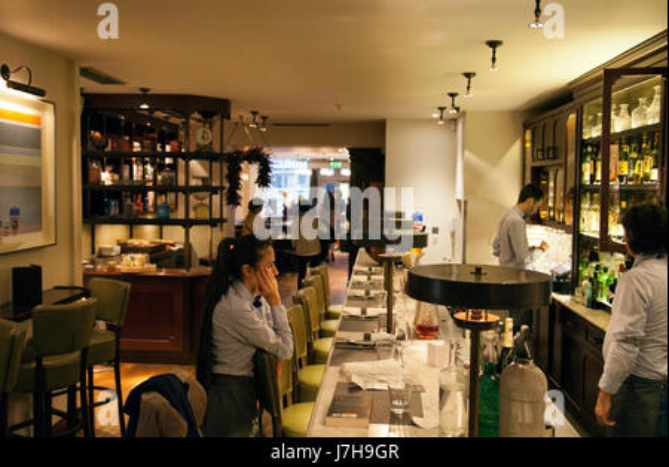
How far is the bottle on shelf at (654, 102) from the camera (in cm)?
354.3
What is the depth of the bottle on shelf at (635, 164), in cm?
388.7
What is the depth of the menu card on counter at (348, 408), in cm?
206.6
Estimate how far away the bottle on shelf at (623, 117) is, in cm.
402.7
